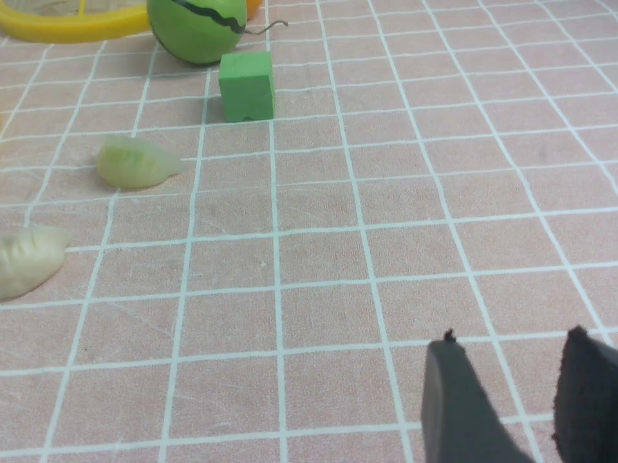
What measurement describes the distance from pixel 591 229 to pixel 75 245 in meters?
0.274

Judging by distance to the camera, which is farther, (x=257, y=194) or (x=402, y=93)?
(x=402, y=93)

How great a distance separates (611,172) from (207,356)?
0.819ft

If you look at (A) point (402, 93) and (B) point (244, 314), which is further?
(A) point (402, 93)

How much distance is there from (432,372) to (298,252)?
0.209 m

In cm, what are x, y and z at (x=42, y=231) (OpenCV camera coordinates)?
(-14.0, 0.0, 30.1)

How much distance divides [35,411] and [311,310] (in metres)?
0.128

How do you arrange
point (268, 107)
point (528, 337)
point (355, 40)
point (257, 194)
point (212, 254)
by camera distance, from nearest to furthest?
point (528, 337), point (212, 254), point (257, 194), point (268, 107), point (355, 40)

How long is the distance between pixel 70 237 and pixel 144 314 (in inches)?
3.09

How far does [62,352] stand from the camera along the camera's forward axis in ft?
0.868

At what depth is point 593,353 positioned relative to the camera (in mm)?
101

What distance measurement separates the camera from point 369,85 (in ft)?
1.413

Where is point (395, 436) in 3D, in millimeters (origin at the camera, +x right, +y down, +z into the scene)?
(34, 80, 228)

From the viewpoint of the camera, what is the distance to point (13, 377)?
25.5 centimetres

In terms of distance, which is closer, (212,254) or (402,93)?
(212,254)

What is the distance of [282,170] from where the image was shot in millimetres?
360

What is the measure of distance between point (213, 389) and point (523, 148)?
238 millimetres

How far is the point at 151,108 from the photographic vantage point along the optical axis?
424 mm

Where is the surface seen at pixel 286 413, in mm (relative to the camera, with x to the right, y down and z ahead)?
(-9, 74, 237)

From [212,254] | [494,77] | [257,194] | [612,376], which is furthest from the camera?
[494,77]

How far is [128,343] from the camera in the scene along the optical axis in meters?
0.266

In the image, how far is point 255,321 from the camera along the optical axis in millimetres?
273

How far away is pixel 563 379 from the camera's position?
4.31 inches
